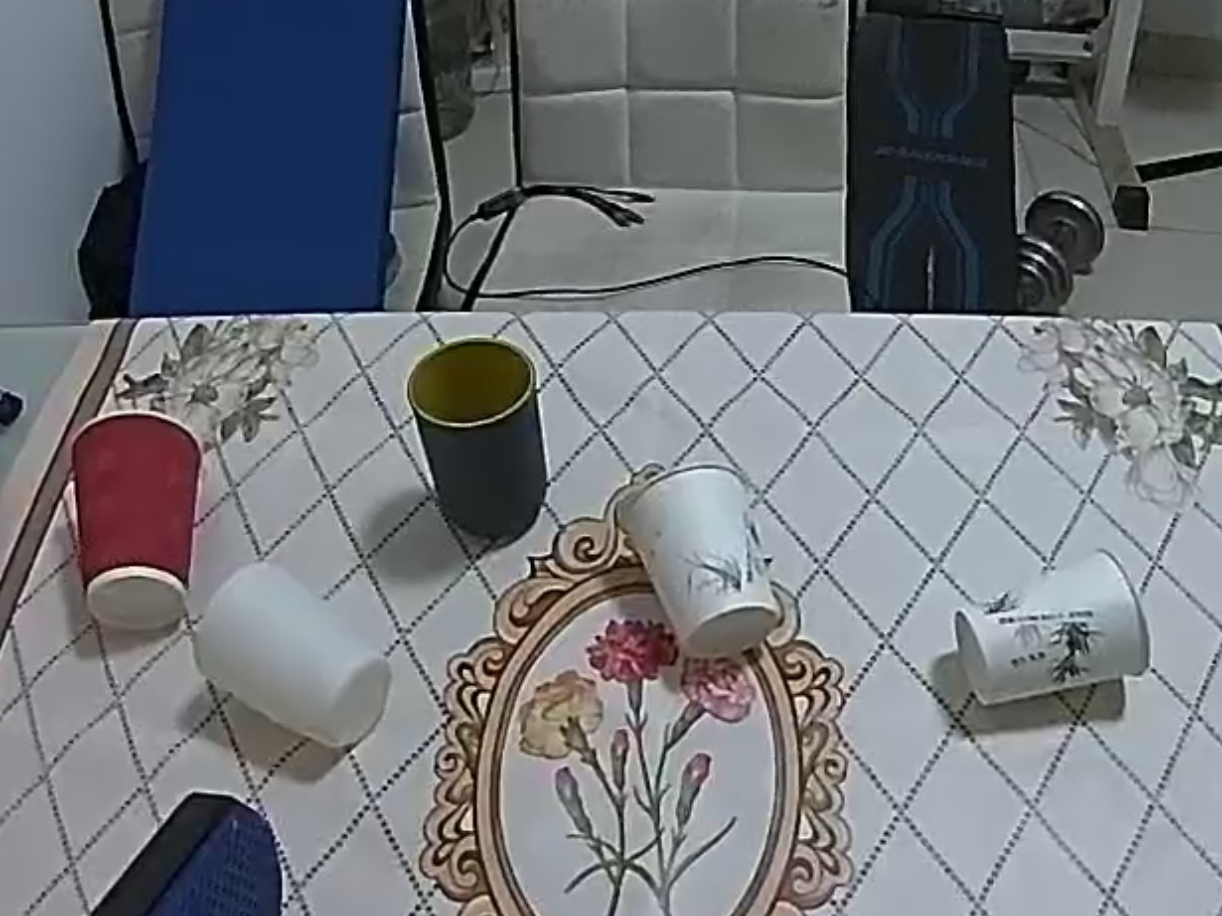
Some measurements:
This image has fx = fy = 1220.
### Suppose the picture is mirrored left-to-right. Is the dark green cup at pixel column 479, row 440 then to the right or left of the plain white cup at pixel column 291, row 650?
left

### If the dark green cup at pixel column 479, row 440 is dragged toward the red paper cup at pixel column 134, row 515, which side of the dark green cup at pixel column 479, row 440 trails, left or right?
right

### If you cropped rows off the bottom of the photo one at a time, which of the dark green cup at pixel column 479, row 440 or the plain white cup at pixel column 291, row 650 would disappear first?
the plain white cup

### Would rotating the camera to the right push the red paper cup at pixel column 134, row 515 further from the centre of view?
yes

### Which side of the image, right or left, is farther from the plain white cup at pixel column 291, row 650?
right

